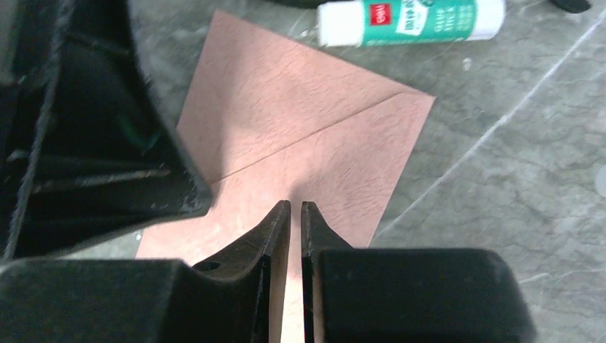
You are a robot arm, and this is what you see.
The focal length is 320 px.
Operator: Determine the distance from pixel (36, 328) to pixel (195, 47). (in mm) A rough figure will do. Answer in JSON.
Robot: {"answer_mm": 140}
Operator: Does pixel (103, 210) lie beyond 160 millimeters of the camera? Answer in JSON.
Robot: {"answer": false}
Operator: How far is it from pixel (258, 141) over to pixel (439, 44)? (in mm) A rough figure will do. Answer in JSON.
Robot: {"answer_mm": 98}
